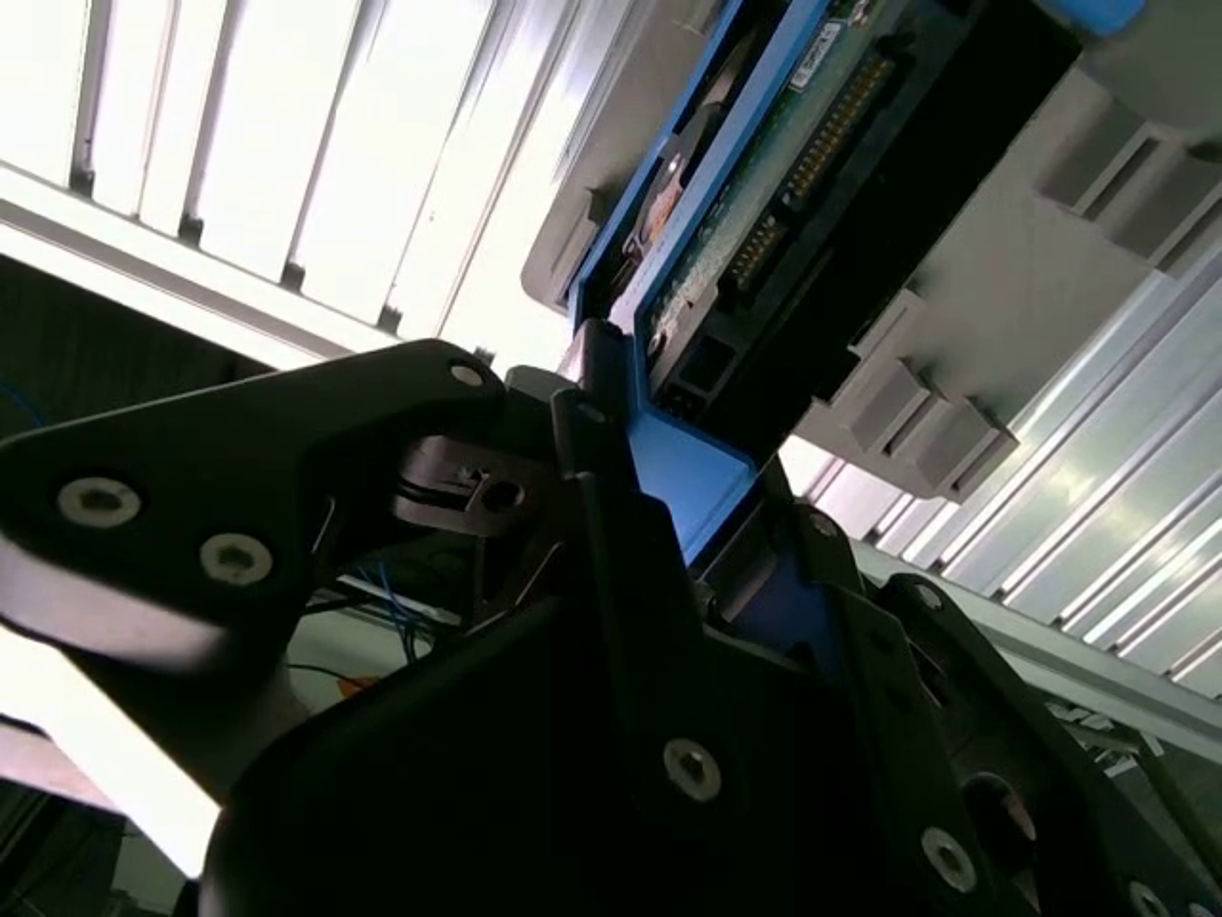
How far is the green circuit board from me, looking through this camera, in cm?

12 cm

